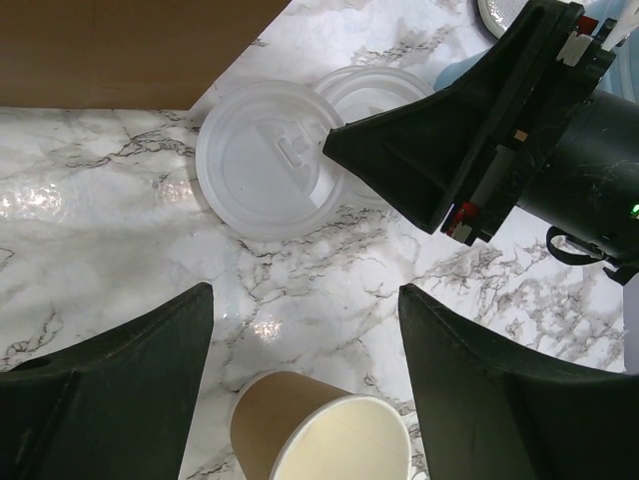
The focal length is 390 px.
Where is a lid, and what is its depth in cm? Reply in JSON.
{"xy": [267, 179], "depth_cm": 25.0}
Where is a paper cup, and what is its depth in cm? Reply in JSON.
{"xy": [298, 427], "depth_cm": 18.0}
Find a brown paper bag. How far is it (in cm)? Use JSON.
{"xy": [72, 54], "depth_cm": 14.0}
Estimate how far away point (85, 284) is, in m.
0.210
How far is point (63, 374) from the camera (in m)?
0.067
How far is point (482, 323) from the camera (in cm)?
39.5
